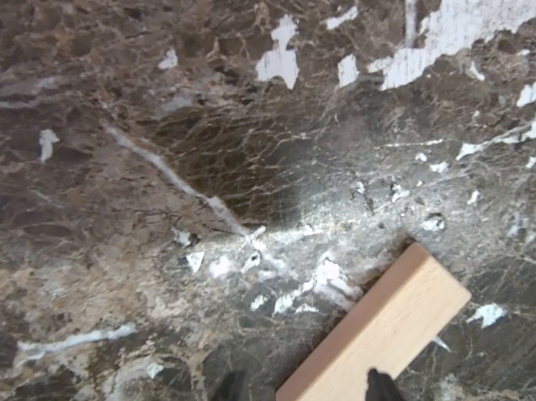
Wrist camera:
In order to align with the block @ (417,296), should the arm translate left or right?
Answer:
Right, judging by the image.
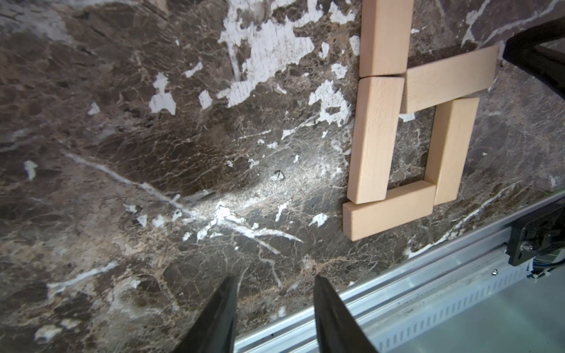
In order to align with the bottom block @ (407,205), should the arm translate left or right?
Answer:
Right, judging by the image.
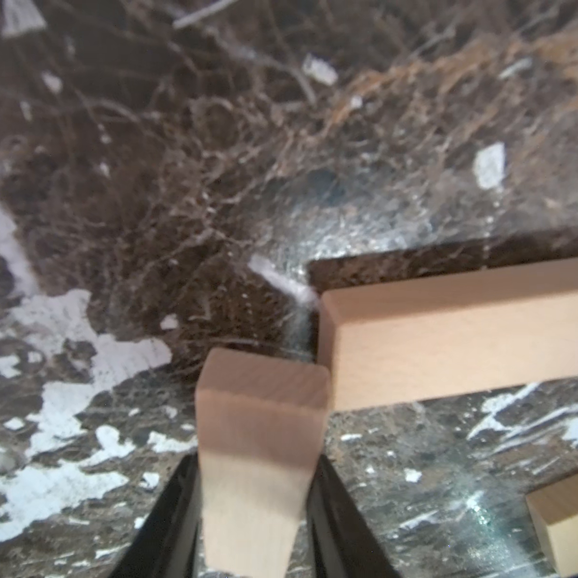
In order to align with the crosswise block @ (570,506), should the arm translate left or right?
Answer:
Right, judging by the image.
